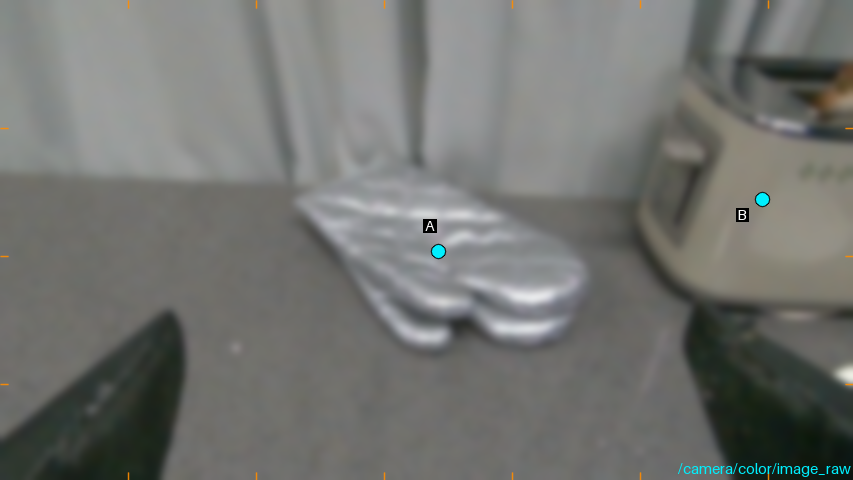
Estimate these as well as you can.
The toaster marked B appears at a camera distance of 47.3 cm.
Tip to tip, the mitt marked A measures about 28.5 cm.
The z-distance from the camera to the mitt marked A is 55.8 cm.
